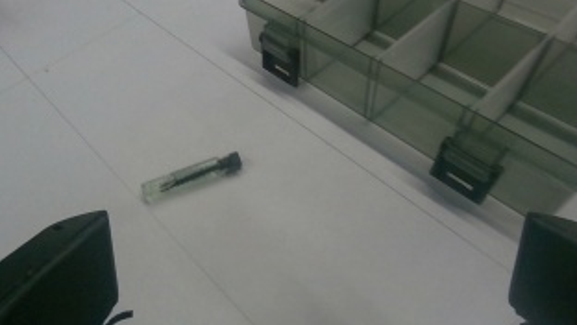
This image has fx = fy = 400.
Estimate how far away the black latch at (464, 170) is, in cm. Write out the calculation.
Physical size ≈ 2.4 cm
Opposite edges: (438, 156), (490, 185)
Apparent size = √((490 - 438)² + (185 - 156)²) = 60 px
Distance from the camera = focal length × physical size / apparent size = 400 × 2.4 / 60 = 16.0 cm
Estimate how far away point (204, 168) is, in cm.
20.7
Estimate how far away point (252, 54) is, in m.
0.260
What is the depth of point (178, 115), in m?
0.237
